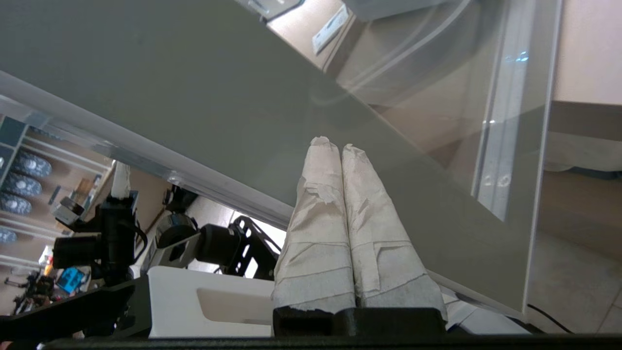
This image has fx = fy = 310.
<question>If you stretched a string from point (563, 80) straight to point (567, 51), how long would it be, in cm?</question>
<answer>3.9cm</answer>
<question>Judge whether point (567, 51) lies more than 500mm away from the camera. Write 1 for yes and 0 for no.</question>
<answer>0</answer>
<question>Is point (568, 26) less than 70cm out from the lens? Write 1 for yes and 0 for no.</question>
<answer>1</answer>
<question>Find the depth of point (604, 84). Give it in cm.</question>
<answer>30.5cm</answer>
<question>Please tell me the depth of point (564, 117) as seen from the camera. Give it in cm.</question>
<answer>34.4cm</answer>
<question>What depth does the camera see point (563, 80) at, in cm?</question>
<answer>33.6cm</answer>
